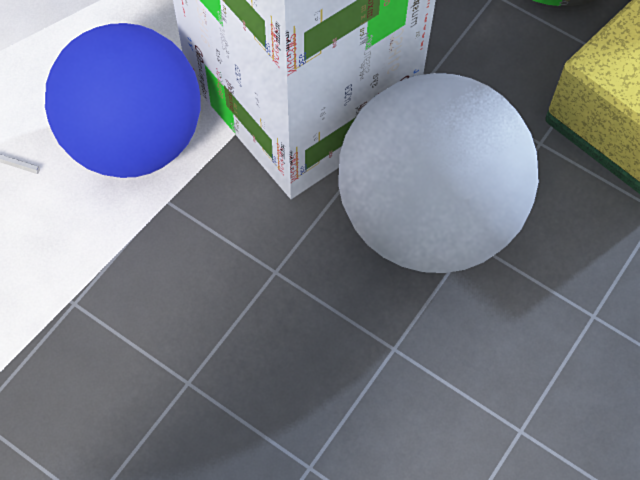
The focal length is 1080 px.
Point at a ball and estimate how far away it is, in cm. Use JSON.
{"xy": [438, 173], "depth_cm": 34.7}
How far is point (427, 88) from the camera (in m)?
0.36
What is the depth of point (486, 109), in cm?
35.6
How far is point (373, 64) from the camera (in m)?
0.37
